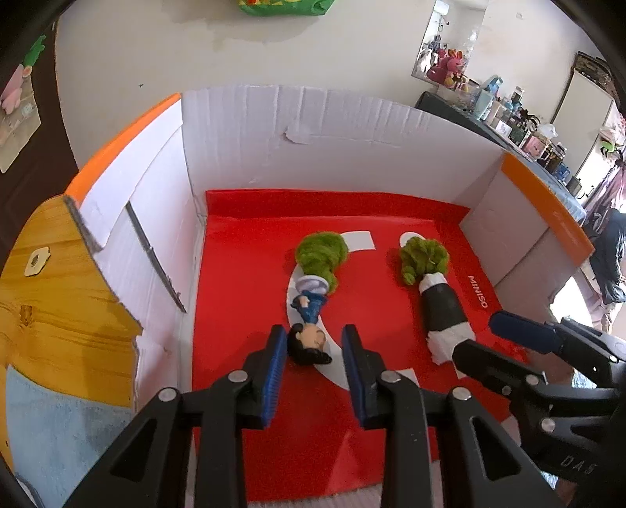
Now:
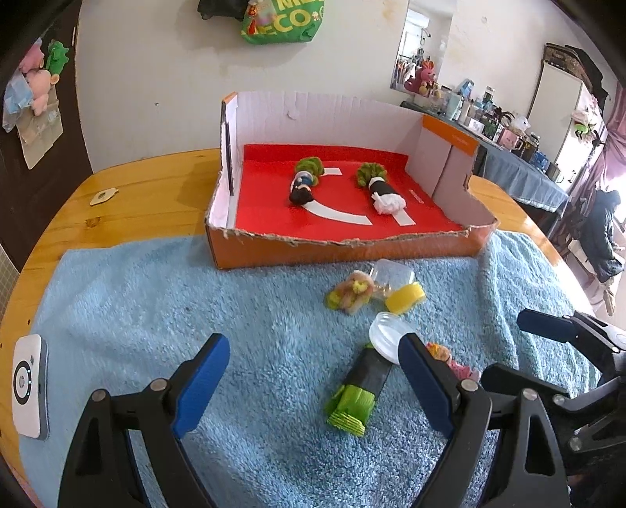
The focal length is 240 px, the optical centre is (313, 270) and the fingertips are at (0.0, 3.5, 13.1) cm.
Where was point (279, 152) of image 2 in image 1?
[269, 203]
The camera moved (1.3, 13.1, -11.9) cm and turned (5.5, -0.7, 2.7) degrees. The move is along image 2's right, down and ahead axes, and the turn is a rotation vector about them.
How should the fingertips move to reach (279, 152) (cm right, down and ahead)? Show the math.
In image 1: (269, 203)
Lens distortion: too large to triangulate
Estimated depth ≈ 30.4 cm
Right of the camera ≈ -4.8 cm
Down from the camera ≈ -16.5 cm
Offset = (right, down, depth) - fingertips = (-4.8, -16.5, 30.4) - (0.0, 3.5, 13.1) = (-4.8, -20.0, 17.3) cm
Would closing now pinch that exact spot? no
